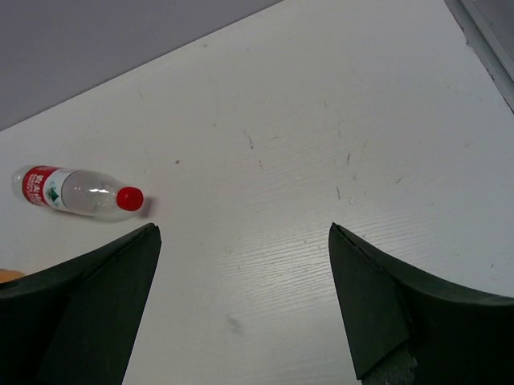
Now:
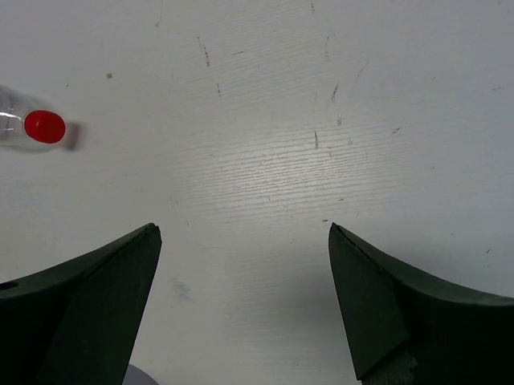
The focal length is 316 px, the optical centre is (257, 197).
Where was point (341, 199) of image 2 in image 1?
[363, 235]
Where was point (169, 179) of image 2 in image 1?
[223, 233]
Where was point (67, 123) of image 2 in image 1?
[145, 197]
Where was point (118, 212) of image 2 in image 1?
[181, 263]
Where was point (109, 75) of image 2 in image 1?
[177, 161]
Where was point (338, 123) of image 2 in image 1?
[353, 180]
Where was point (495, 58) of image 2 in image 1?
[462, 126]
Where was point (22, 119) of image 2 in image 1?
[114, 193]
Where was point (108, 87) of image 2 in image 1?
[175, 169]
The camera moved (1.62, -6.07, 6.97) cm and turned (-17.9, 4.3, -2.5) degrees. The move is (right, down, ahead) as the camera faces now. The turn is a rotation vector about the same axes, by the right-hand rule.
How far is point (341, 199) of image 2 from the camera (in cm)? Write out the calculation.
Same point in image 1: (363, 235)
Lens distortion: small
Without the rotation = (363, 235) rotated by (17.9, -4.3, 2.5) degrees = (338, 140)
Shift in y = 140 - 199 = -59 px
Pixels from centre = 140 - 197 = -57 px
Depth = (focal length × move down - pixels from centre × move ahead) / shift = (316 × (-6.07) - (-57) × 6.97) / (-59) = (-1918.12 - (-397.29)) / (-59) = -1520.83 / (-59) = 25.8 cm
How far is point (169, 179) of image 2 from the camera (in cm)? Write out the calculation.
Same point in image 1: (223, 233)
Lens distortion: small
Without the rotation = (223, 233) rotated by (17.9, -4.3, 2.5) degrees = (199, 131)
Shift in y = 131 - 179 = -48 px
Pixels from centre = 131 - 197 = -66 px
Depth = (focal length × move down - pixels from centre × move ahead) / shift = (316 × (-6.07) - (-66) × 6.97) / (-48) = (-1918.12 - (-460.02)) / (-48) = -1458.1 / (-48) = 30.4 cm
